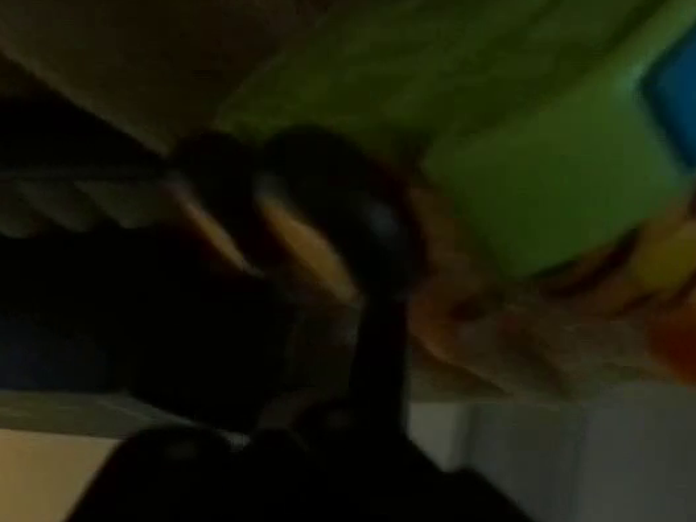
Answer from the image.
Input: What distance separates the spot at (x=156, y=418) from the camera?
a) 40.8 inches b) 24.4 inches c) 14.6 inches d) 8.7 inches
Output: c
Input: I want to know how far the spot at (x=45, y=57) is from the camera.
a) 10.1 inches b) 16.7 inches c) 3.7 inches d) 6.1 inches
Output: a
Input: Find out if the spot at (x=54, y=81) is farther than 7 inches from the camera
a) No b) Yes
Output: b
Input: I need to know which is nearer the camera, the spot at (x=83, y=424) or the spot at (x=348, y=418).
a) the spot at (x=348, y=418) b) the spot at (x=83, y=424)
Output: a
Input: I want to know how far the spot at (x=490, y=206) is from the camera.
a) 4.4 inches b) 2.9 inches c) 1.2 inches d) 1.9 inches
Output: a
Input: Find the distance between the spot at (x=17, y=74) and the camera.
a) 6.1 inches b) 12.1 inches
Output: b
